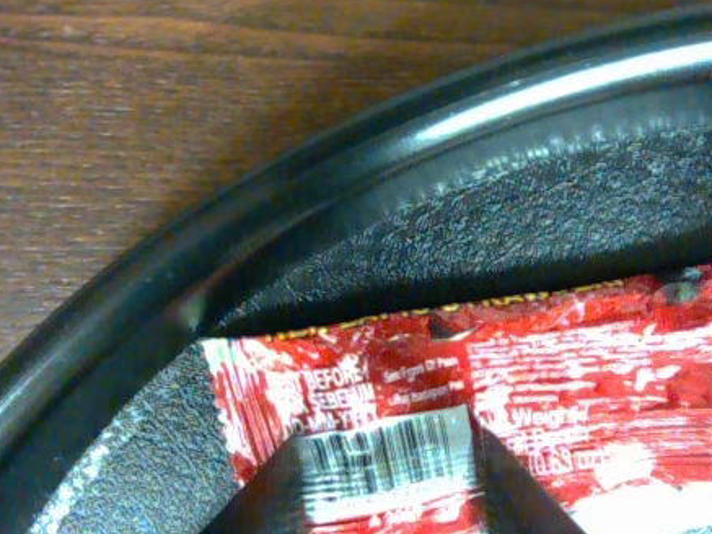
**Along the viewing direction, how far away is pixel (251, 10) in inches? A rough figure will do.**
3

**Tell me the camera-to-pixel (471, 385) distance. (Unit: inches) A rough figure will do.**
3

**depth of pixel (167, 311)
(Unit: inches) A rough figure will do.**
3

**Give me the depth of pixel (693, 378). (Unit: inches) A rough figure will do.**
3

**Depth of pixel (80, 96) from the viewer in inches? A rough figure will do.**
4

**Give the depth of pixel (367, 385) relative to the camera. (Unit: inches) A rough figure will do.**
3

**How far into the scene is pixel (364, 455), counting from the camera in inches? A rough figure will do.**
3

